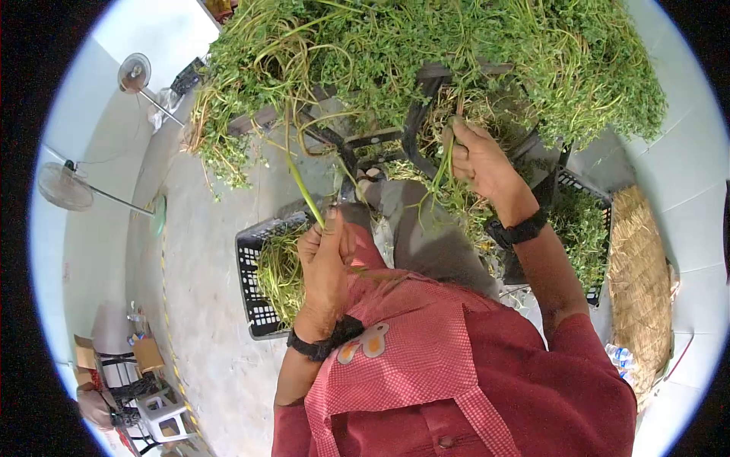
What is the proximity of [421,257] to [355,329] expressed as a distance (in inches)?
8.62

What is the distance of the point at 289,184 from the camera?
1219mm

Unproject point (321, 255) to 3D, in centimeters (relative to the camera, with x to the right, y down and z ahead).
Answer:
(-6.8, 2.3, 23.5)

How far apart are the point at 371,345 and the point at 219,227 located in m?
1.464

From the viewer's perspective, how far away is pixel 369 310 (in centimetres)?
35.9

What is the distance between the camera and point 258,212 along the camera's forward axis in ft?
3.928

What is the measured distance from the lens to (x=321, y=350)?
25.7 centimetres

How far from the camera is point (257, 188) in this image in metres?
1.204

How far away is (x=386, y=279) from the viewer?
419 millimetres

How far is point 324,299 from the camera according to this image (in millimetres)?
236

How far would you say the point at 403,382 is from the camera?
0.609ft

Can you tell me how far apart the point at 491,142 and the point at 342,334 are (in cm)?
32.2

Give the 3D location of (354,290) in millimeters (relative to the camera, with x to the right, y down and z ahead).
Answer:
(-59, 104, 418)

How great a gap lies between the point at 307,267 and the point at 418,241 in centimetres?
28.3

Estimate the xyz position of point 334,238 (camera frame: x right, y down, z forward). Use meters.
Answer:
(-0.053, 0.006, 0.235)

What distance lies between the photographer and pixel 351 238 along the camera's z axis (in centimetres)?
27.2
